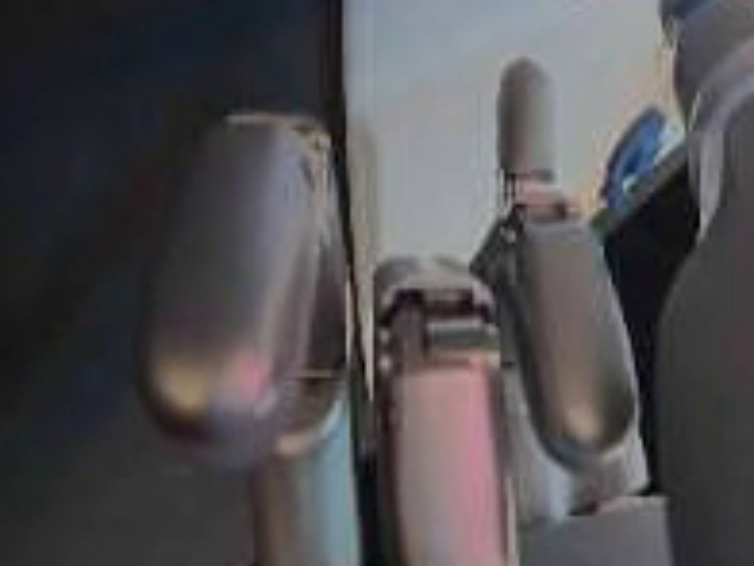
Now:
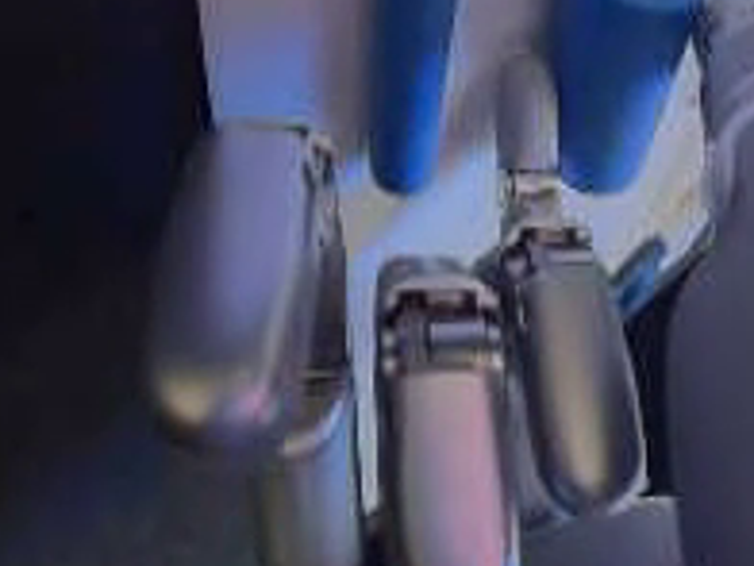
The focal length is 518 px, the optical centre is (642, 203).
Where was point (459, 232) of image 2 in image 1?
[500, 41]
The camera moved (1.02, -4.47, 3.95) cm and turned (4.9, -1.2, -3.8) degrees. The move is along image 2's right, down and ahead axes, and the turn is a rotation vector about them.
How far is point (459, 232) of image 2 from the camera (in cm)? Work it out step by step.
Same point in image 1: (500, 41)
Lens distortion: too large to triangulate
Depth by eye: about 15.9 cm
